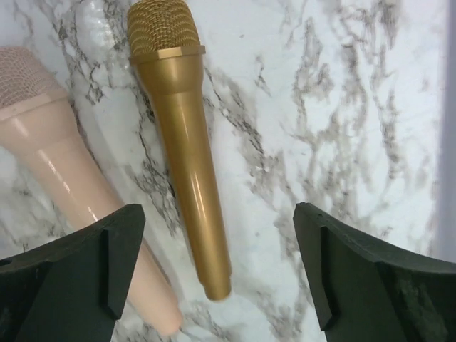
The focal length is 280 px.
How far should the hand move laterally to line up with the pink microphone at pixel column 63, row 171?
[A] left: 0.094 m
[B] right: 0.094 m
-> A
The gold microphone at pixel column 182, row 143 — how far ahead of the fingertips along the approach axis?
[A] 0.056 m
[B] 0.032 m
-> A
Give me the side offset to the gold microphone at pixel column 182, row 143, measured from the fingertips.
[A] left: 0.025 m
[B] right: 0.025 m
-> A
Along the gripper's forward direction, how far do the fingertips have left to the pink microphone at pixel column 63, row 171?
[A] 0.017 m
[B] 0.047 m
[C] 0.029 m
-> C
